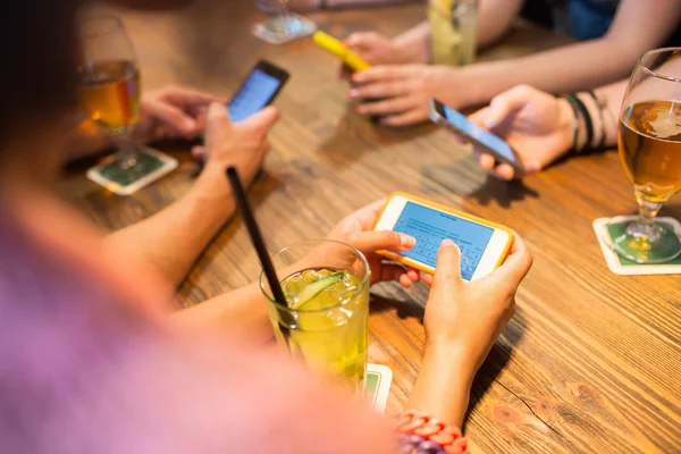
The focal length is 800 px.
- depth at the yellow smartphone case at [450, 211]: 75.1 cm
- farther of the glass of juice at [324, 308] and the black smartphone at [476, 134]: the black smartphone
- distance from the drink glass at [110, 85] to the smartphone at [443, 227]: 42.0 cm
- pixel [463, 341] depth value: 64.4 cm
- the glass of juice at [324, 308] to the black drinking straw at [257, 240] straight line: 8.1 cm
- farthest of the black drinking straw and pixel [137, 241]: pixel [137, 241]
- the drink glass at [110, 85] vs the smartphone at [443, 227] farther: the drink glass
